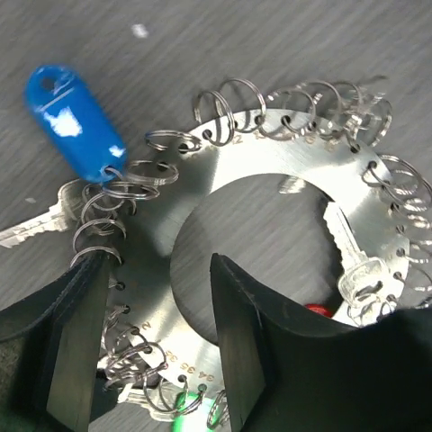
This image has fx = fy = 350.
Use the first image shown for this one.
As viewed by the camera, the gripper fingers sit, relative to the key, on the right.
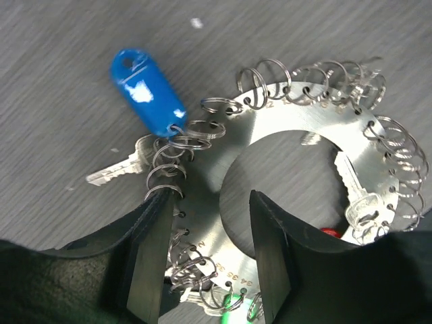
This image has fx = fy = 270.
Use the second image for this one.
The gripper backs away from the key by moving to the right.
